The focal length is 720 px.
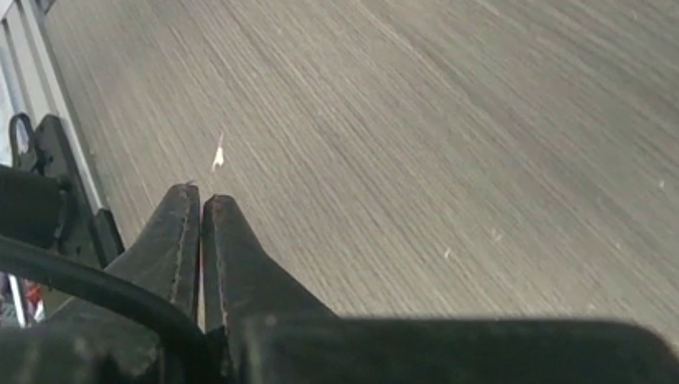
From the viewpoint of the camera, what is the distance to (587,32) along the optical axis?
29.9cm

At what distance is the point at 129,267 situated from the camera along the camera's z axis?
9.8 cm

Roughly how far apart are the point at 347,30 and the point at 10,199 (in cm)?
26.2

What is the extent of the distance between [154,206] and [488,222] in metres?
0.23

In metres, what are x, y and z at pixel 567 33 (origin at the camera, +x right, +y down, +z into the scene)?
(0.091, -0.065, 0.304)

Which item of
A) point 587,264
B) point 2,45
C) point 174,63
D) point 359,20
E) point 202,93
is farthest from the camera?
point 2,45

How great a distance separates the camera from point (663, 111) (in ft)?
0.90

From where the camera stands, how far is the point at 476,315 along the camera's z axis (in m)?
0.30

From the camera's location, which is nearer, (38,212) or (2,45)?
(38,212)

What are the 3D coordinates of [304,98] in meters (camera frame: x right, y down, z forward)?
(-0.020, -0.051, 0.391)

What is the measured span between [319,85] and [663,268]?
0.618ft

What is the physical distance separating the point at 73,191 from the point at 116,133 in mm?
53

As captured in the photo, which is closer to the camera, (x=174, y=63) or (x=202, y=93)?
(x=202, y=93)

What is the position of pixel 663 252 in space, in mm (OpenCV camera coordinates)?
(107, 19, 266)

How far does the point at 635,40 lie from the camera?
28.6 cm

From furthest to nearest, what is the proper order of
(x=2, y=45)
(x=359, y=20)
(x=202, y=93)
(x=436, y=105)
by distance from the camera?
(x=2, y=45), (x=202, y=93), (x=359, y=20), (x=436, y=105)

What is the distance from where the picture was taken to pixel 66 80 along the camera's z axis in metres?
0.58

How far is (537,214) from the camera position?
296mm

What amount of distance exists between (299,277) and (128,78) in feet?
0.79

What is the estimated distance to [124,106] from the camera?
509mm

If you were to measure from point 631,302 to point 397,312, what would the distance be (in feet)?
0.31

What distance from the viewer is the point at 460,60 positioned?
0.33 metres

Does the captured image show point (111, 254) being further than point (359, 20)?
Yes
